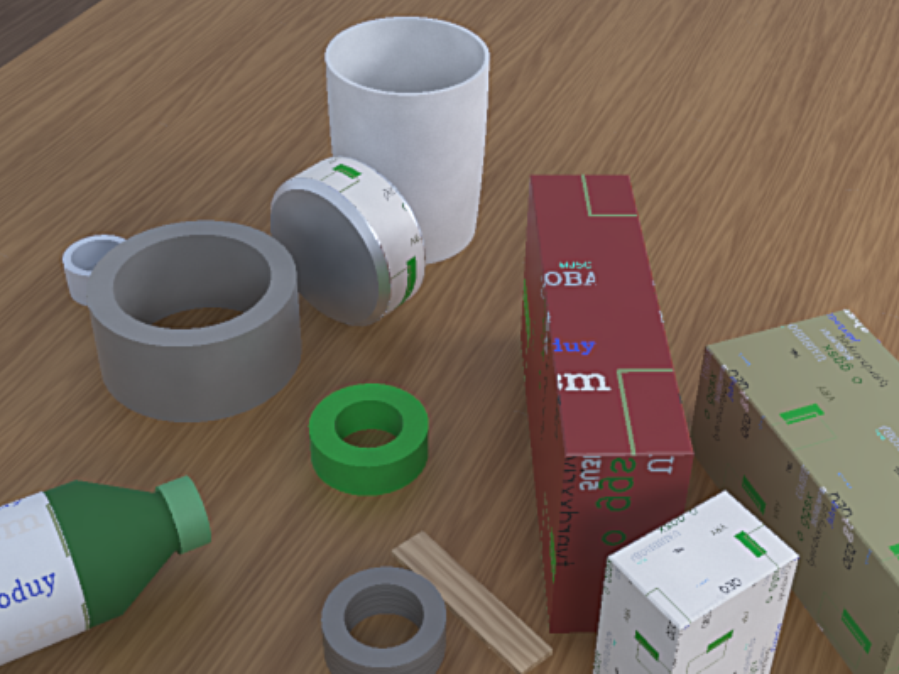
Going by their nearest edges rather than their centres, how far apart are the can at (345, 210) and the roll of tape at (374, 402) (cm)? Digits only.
4.7
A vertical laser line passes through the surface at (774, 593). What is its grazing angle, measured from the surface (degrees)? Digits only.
0
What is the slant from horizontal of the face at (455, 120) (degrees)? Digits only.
89
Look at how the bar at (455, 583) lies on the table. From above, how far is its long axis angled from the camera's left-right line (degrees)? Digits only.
50
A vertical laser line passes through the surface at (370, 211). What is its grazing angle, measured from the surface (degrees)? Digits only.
54
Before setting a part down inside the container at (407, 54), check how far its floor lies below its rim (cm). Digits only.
10.9
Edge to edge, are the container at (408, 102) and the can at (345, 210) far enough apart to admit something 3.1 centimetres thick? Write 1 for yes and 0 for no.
0
